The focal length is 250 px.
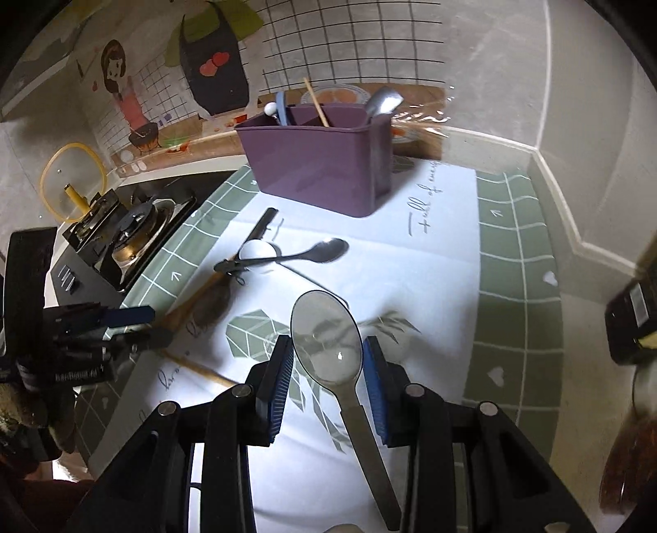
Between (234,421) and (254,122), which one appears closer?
(234,421)

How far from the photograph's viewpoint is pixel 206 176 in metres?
0.426

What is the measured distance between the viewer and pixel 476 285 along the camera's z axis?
0.646ft

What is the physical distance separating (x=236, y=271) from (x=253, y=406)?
0.206 metres

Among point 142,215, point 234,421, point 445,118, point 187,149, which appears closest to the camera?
point 234,421

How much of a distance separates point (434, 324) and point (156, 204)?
19.62 inches

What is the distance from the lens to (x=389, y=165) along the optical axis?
0.264 m

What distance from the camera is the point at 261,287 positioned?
23.9cm

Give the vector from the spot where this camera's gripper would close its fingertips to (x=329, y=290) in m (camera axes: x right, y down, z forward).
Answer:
(0.001, -0.026, 0.094)

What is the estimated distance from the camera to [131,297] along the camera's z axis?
24.9 centimetres

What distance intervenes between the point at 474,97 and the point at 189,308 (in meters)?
0.438

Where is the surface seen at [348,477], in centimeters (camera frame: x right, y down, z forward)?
(1.4, 13.3, 12.9)

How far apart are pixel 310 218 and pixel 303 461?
0.802ft

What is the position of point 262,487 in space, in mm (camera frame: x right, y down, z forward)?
(-47, 149, 130)

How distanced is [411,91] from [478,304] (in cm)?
28.9

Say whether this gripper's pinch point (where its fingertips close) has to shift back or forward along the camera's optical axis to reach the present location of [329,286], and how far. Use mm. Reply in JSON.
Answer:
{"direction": "forward", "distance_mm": 97}

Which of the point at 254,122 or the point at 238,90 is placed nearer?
the point at 254,122

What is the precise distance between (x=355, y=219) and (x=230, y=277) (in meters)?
0.149

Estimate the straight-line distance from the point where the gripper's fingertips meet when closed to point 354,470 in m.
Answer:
0.093

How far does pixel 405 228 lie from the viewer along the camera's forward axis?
252 mm

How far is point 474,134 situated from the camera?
0.876 feet

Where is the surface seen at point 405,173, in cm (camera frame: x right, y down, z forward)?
(10.6, -14.2, 31.2)

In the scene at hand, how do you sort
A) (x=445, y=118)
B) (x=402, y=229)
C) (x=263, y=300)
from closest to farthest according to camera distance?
(x=263, y=300) → (x=402, y=229) → (x=445, y=118)

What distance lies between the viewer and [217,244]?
0.293 m

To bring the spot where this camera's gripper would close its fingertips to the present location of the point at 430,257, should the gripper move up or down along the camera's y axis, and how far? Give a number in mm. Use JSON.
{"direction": "up", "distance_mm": 56}

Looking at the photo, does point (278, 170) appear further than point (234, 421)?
Yes

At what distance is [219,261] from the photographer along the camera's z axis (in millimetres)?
273
